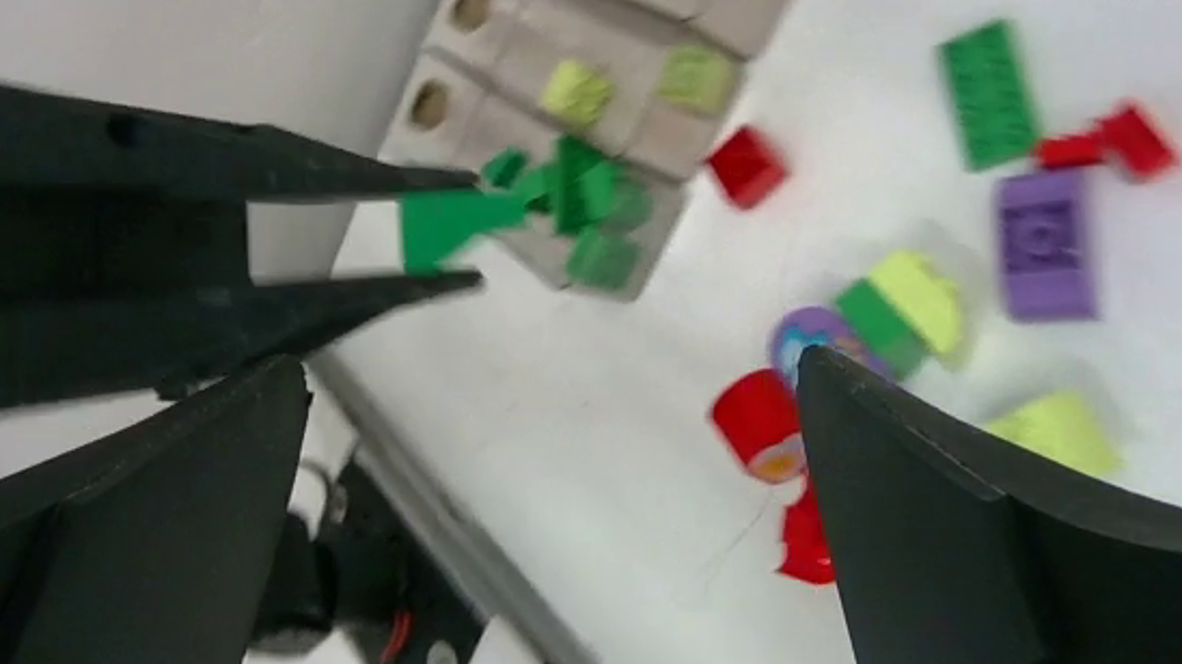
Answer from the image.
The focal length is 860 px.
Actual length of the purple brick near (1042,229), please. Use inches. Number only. 2.3
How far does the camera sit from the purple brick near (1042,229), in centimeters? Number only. 33.9
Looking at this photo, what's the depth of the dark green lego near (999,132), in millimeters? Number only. 367
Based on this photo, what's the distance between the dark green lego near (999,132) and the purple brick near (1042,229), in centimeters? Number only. 5.2
